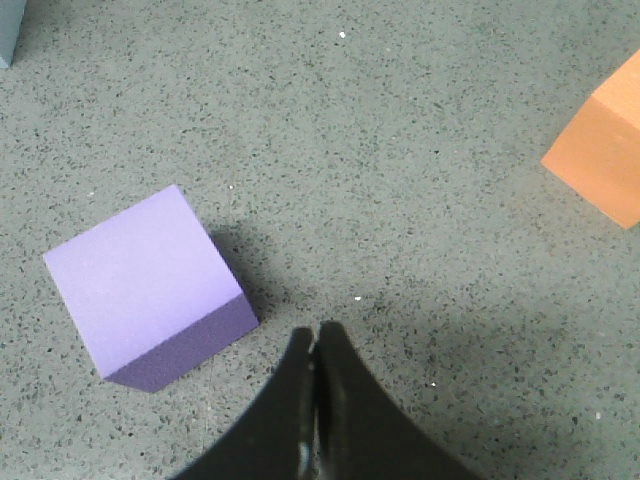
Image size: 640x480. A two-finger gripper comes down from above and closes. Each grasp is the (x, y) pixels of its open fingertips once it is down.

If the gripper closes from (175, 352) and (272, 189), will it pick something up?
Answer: No

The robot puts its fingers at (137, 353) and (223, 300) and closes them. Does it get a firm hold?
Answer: No

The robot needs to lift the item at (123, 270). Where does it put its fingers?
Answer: [[77, 345], [242, 247]]

